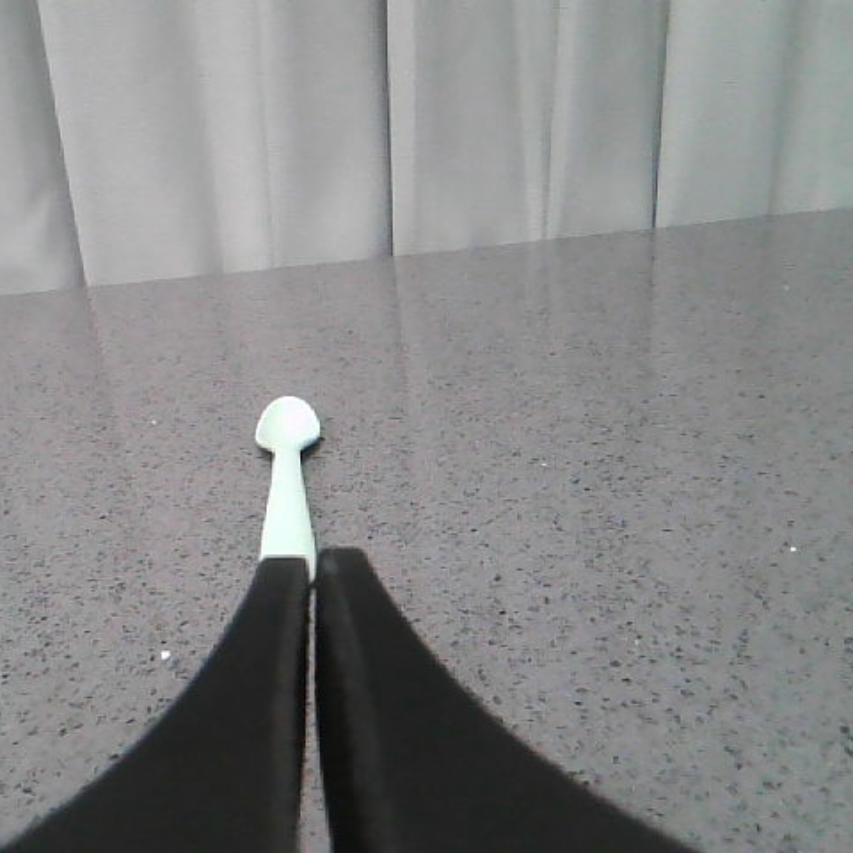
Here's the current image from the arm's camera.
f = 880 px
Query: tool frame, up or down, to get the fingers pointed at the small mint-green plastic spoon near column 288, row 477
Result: In the gripper's frame, pointing straight at the small mint-green plastic spoon near column 288, row 477 requires the gripper to move down.
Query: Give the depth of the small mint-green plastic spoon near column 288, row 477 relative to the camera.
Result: The camera is 38.7 cm from the small mint-green plastic spoon near column 288, row 477.
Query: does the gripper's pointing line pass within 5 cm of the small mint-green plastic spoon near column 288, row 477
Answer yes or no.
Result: No.
